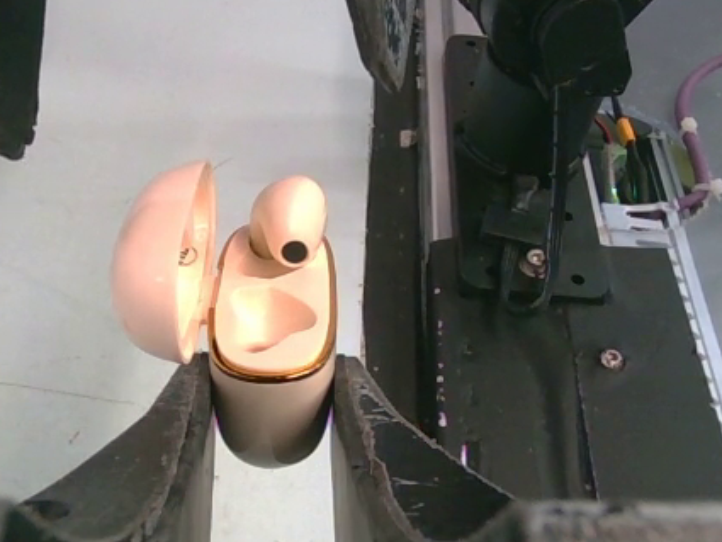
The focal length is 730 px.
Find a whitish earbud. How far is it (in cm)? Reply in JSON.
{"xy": [289, 208], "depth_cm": 14.3}
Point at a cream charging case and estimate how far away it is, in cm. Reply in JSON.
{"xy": [264, 304], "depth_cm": 13.3}
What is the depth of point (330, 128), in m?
0.418
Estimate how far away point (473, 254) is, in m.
0.349
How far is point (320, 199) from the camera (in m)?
0.146
